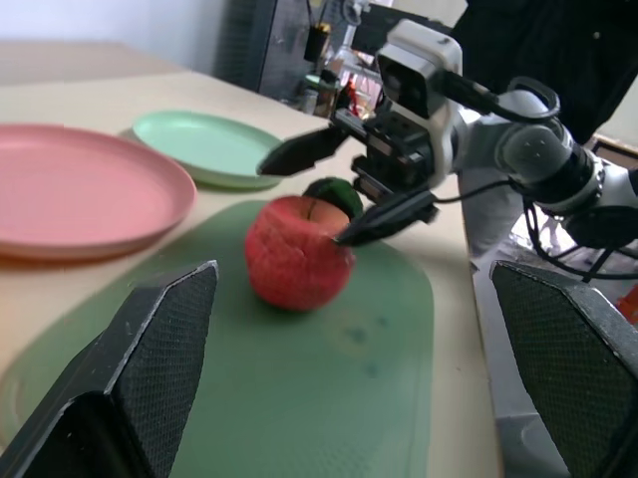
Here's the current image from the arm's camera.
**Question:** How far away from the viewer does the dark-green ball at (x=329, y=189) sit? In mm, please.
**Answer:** Roughly 340mm

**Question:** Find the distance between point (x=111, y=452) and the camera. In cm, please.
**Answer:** Roughly 5.8cm

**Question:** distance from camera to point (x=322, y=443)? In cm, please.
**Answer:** Roughly 20.0cm

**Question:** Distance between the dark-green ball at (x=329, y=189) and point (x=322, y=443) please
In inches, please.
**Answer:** Roughly 8.0in

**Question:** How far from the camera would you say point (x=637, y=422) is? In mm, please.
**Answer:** Roughly 58mm

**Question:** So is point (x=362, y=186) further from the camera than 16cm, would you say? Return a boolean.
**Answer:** True

